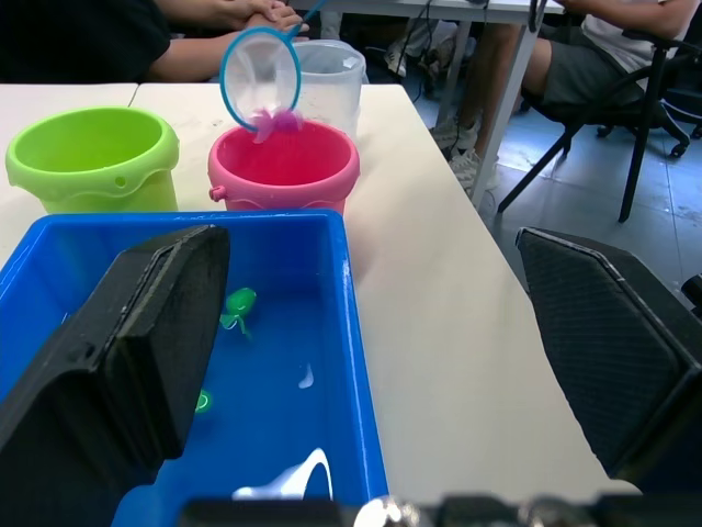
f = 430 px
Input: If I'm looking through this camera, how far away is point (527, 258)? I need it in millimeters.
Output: Its depth is about 96 millimeters.
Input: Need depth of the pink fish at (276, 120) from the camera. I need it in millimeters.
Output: 317 millimeters.
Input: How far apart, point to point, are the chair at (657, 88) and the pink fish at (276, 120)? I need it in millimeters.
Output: ~1376 millimeters
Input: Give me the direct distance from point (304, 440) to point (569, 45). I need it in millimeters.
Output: I'd say 1432 millimeters.
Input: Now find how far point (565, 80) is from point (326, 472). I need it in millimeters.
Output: approx 1381 millimeters
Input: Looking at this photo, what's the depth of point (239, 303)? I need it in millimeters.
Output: Roughly 278 millimeters.
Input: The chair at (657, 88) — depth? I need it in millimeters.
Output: The camera is 1229 millimeters from the chair at (657, 88).
